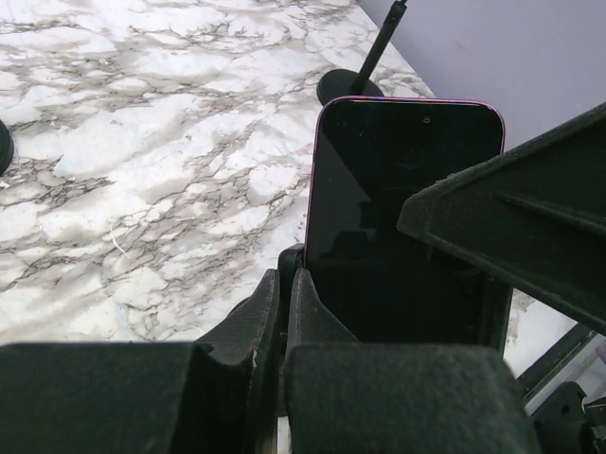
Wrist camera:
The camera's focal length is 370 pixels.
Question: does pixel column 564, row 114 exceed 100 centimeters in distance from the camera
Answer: No

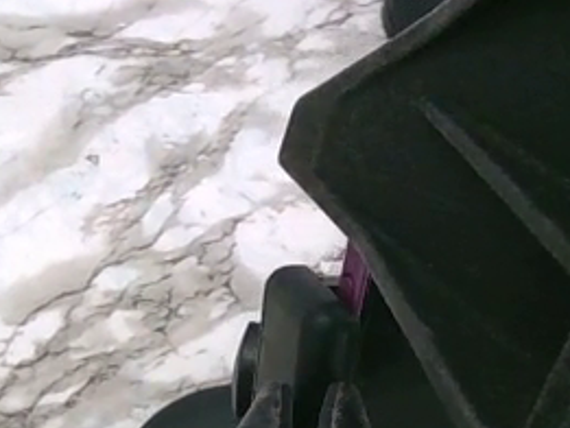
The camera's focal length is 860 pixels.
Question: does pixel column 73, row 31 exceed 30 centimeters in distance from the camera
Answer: Yes

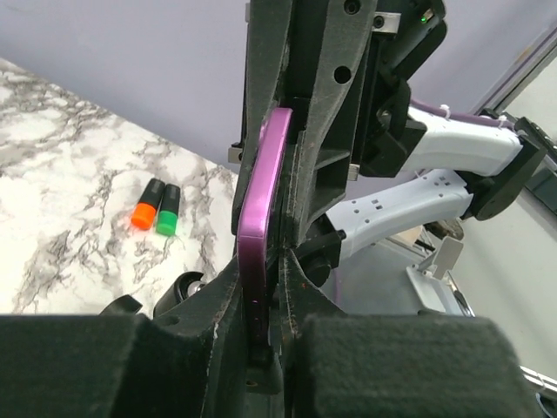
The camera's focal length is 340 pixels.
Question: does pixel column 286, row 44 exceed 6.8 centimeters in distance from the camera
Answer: Yes

